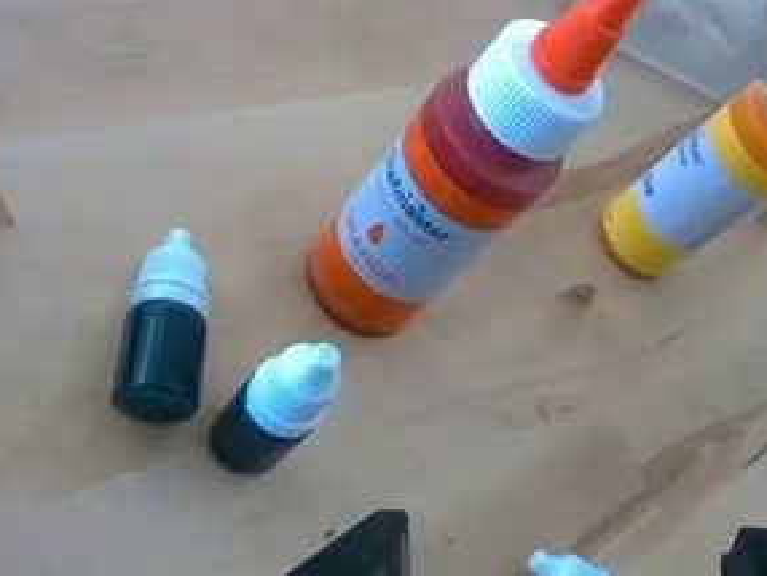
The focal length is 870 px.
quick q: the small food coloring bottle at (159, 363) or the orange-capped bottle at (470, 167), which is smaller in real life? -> small food coloring bottle
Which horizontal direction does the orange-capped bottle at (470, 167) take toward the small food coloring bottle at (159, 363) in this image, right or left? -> left
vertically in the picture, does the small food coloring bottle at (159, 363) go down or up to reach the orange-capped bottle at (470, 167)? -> up
